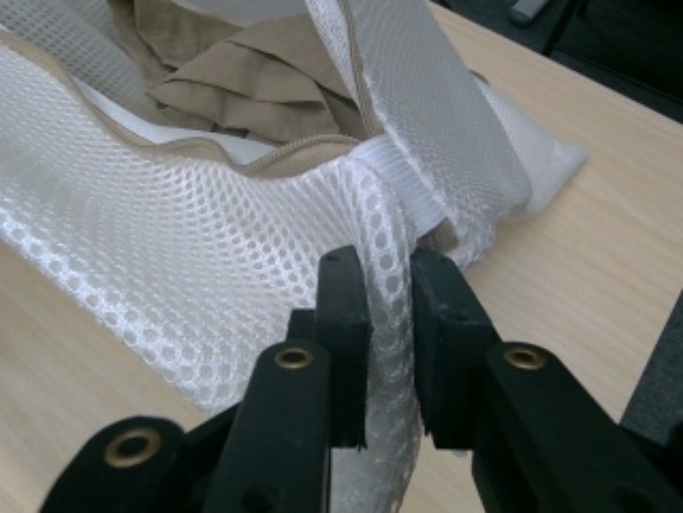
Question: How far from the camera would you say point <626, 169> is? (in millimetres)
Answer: approx. 420mm

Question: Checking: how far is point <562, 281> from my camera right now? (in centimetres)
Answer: approx. 37.9cm

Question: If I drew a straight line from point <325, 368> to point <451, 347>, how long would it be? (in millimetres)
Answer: approx. 21mm

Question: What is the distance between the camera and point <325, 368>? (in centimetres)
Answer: approx. 6.7cm

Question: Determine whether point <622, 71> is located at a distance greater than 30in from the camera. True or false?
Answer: true

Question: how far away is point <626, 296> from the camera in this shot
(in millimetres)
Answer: approx. 374mm

